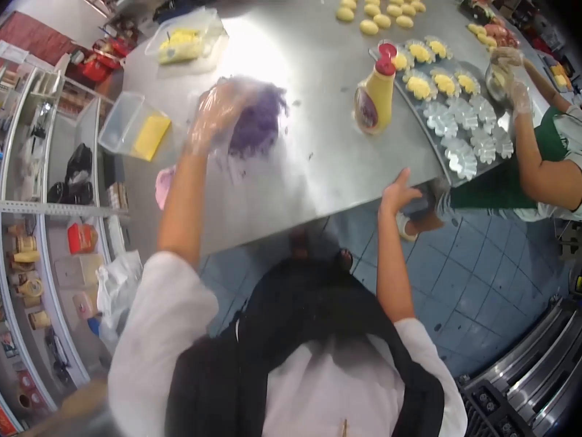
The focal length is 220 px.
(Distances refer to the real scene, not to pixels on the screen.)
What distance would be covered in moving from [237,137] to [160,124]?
0.934 feet

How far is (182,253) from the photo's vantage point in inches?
12.51

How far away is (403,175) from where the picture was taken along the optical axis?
1.533 ft

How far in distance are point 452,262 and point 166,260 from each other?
1700mm

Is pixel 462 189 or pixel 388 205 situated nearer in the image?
pixel 388 205

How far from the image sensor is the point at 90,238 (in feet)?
3.50

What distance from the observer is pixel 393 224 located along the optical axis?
44.8cm

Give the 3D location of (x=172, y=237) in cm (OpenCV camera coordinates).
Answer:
(-17.5, 2.8, 29.8)

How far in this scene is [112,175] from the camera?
171.4cm

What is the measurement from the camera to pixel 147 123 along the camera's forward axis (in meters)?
0.55

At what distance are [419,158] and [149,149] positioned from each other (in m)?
0.73

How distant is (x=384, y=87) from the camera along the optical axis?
12.84 inches

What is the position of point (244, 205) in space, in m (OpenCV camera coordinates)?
(-0.107, -0.030, 0.518)

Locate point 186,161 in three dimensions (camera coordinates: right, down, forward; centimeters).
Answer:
(-15.1, -8.5, 29.6)

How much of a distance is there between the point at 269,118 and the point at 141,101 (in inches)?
13.06

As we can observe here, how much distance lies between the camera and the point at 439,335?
1.25m

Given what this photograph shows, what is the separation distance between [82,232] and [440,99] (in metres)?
1.93

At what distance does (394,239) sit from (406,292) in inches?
4.64

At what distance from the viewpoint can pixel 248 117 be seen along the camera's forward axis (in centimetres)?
46.8
